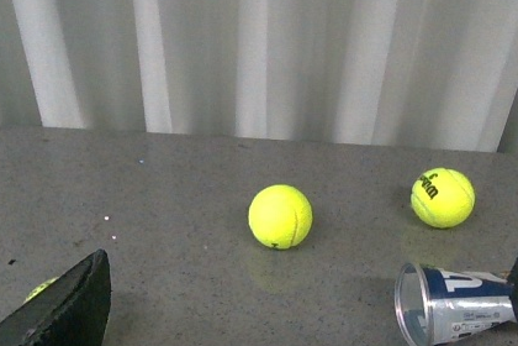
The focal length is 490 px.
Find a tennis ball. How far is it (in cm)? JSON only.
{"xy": [280, 210], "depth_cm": 49.9}
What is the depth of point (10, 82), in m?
0.747
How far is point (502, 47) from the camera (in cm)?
64.7
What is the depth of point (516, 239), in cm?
56.5
